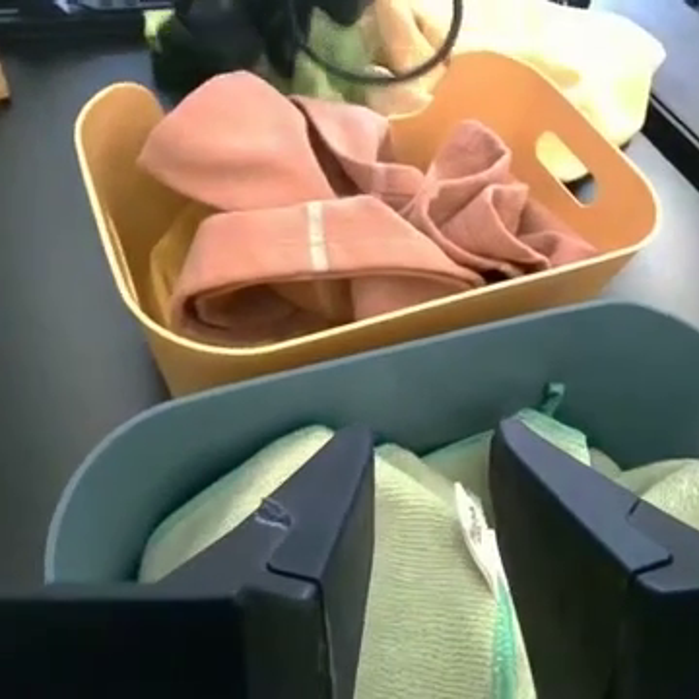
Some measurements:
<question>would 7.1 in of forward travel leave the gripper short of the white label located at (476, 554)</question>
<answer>no</answer>
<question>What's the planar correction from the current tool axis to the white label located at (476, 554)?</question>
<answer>Go 2 cm right and 9 cm down.</answer>
